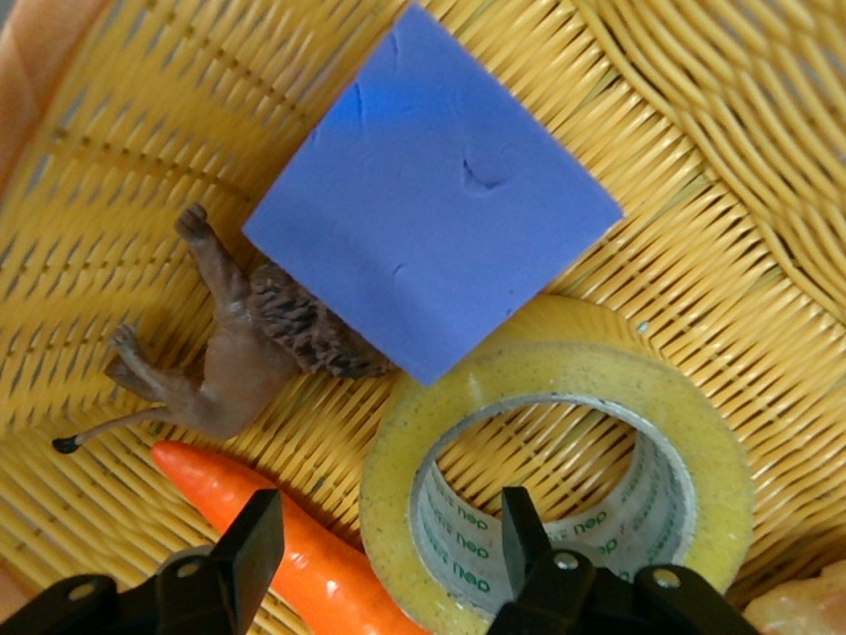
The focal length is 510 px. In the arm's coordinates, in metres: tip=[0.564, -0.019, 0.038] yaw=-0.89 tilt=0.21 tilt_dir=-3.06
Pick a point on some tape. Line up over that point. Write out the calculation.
Tape: pixel (680, 506)
Spot straight below the gripper: (392, 505)
Offset right in the image ≈ 0.082 m
Offset up in the image ≈ 0.014 m
Image right, in the arm's axes = (cos(yaw), sin(yaw)) = (cos(-0.89), sin(-0.89)) = (0.629, -0.777)
Image up, in the arm's axes = (-sin(yaw), cos(yaw)) = (0.777, 0.629)
Move = offset right · image right + offset up · image up = 0.082 · (0.629, -0.777) + 0.014 · (0.777, 0.629) = (0.062, -0.055) m
Goal = tip + move = (0.564, -0.019) + (0.062, -0.055) = (0.626, -0.074) m
Distance to move = √(0.062² + (-0.055)²) = 0.083 m
Lined up to begin with (within 0.02 m)? 0.083 ≥ 0.02, so no
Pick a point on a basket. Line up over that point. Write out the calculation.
Basket: pixel (703, 109)
Spot straight below the gripper: (392, 505)
Offset right in the image ≈ 0.084 m
Offset up in the image ≈ 0.118 m
Image right, in the arm's axes = (cos(yaw), sin(yaw)) = (cos(-0.89), sin(-0.89)) = (0.629, -0.777)
Image up, in the arm's axes = (-sin(yaw), cos(yaw)) = (0.777, 0.629)
Move = offset right · image right + offset up · image up = 0.084 · (0.629, -0.777) + 0.118 · (0.777, 0.629) = (0.145, 0.009) m
Goal = tip + move = (0.564, -0.019) + (0.145, 0.009) = (0.709, -0.010) m
Distance to move = √(0.145² + 0.009²) = 0.145 m
Lined up to begin with (within 0.02 m)? 0.145 ≥ 0.02, so no
